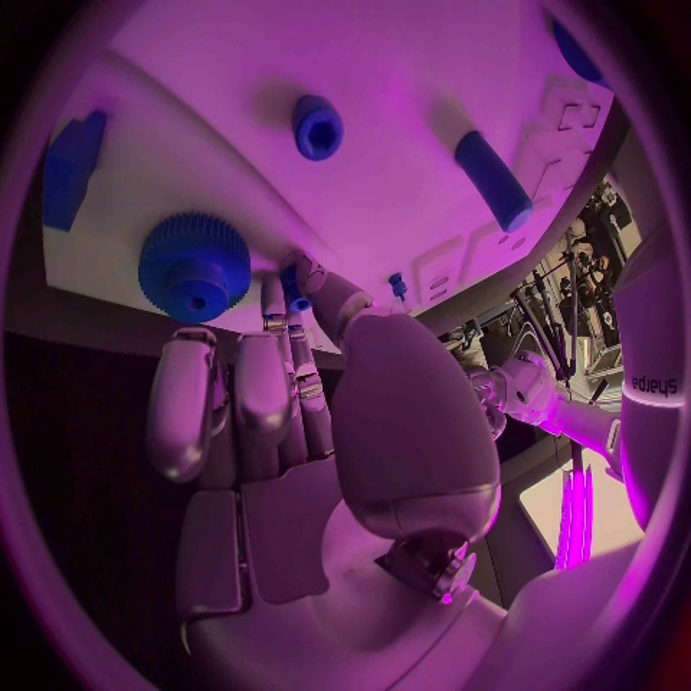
For my depth test, please say which of point <285, 255> and point <219, 170> is the farther object.
Answer: point <285, 255>
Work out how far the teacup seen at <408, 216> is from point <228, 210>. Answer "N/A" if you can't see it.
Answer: N/A
Give the pixel coordinates of a blue gear. Answer "N/A" if you can't see it.
Answer: <195, 268>
